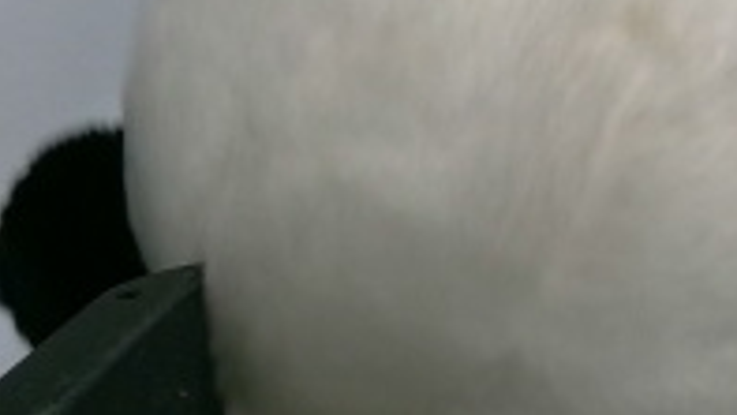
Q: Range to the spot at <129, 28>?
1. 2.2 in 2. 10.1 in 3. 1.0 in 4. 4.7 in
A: 2
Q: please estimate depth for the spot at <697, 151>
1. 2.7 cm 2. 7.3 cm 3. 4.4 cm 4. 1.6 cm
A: 2
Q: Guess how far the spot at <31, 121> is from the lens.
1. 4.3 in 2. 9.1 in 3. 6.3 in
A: 2
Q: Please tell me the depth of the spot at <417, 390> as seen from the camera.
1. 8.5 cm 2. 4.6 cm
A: 1
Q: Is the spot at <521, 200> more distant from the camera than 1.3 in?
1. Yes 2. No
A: 1
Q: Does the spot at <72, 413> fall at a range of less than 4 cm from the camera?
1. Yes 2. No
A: 2
